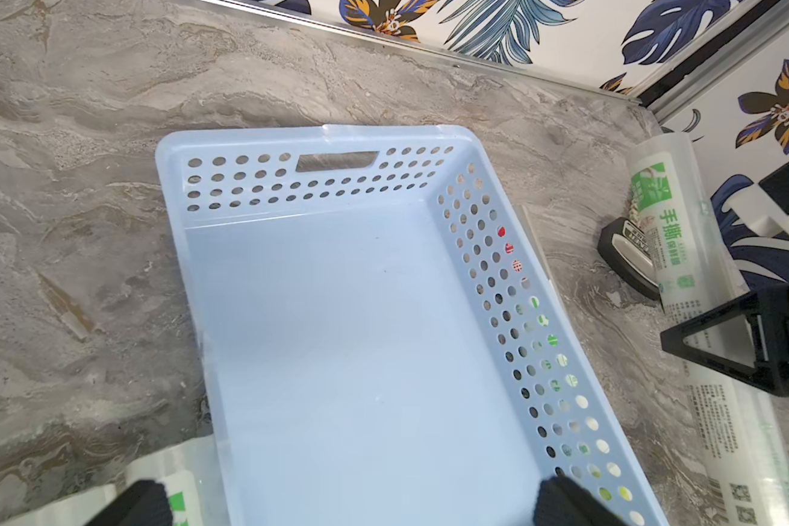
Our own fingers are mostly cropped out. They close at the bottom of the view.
Estimate the distance between the fingertips and the plastic wrap roll. Give it in cm. Reply in plain English.
The gap between the jaw tips and the plastic wrap roll is about 36.7 centimeters.

distance left right from fingers to the basket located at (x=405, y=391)? Give it in cm. Reply in plain English.
Taken left-right from the claw, the basket is located 3.9 centimeters right.

How far past the fingertips, in the pointing direction, is the basket? Give it in cm. Reply in plain English.
The forward distance from the fingertips along the tool axis to the basket is 18.3 centimeters.

